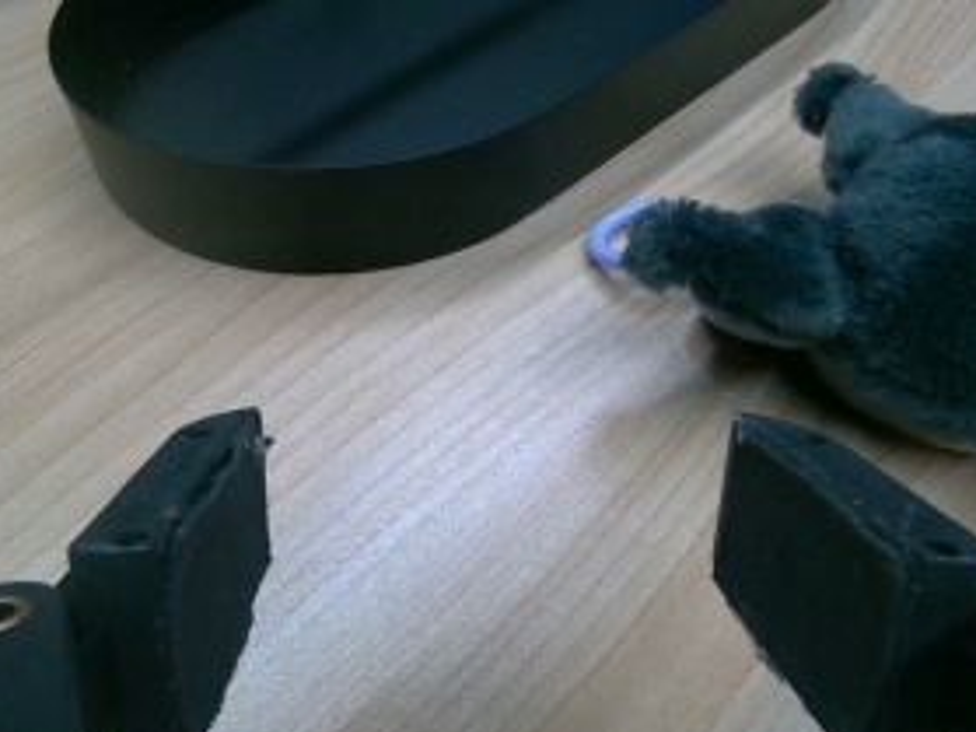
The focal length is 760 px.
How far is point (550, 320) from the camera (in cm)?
17.8
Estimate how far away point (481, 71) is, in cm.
23.4
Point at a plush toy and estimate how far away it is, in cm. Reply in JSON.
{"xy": [956, 288], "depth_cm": 12.6}
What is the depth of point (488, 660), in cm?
13.3
